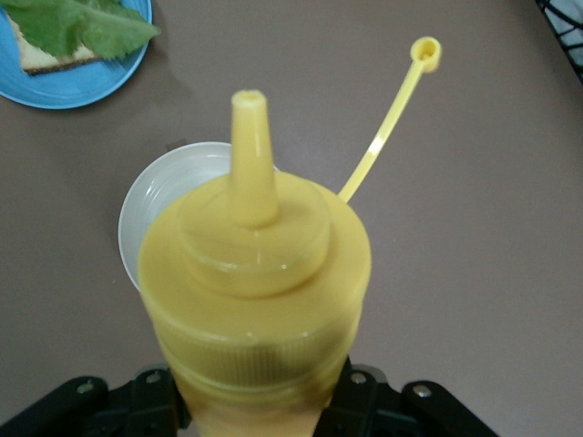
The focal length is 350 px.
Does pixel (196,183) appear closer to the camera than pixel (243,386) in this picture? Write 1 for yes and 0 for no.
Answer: 0
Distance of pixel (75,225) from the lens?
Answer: approx. 38.7 cm
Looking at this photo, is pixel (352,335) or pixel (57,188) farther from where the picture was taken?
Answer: pixel (57,188)
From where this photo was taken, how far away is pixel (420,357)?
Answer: approx. 43.7 cm
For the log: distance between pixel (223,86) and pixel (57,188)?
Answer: approx. 21.5 cm
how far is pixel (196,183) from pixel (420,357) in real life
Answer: approx. 34.3 cm
